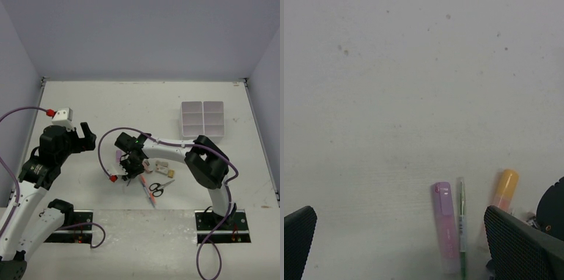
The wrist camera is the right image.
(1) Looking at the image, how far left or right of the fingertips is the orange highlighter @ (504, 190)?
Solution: right: 137 mm
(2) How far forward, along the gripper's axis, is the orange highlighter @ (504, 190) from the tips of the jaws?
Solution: 168 mm
